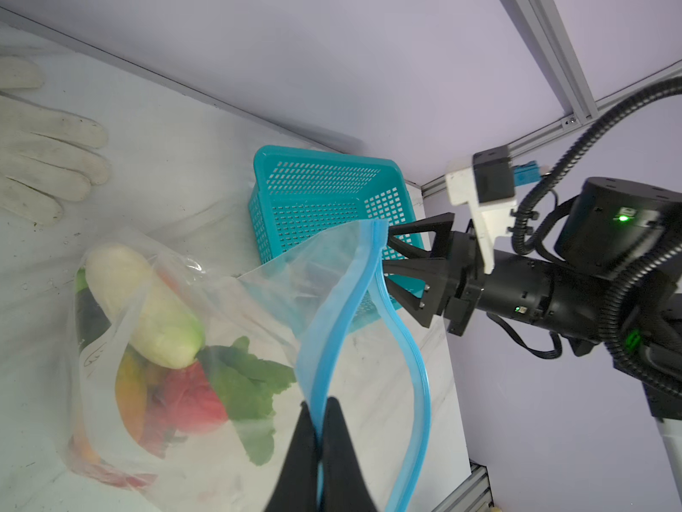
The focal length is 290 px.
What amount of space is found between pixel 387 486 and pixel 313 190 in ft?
1.711

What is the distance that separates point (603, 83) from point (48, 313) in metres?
0.932

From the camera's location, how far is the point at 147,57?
39.5cm

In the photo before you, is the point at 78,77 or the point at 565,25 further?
the point at 565,25

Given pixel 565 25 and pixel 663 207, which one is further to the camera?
pixel 565 25

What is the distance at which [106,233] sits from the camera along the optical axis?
0.322 metres

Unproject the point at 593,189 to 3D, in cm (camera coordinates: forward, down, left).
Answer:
(22.9, -4.7, -18.8)

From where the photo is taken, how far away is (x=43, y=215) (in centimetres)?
28.6

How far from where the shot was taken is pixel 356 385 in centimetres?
54.0

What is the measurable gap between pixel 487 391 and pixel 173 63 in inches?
36.91

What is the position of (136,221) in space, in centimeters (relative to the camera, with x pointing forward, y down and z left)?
(34.7, -4.1, 25.8)

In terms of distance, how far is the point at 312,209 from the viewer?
1.817 feet

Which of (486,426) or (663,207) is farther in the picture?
(486,426)

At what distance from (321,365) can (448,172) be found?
0.208m

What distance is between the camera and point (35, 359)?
26.4 centimetres

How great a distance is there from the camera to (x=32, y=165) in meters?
0.285

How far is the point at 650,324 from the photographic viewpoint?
0.719ft

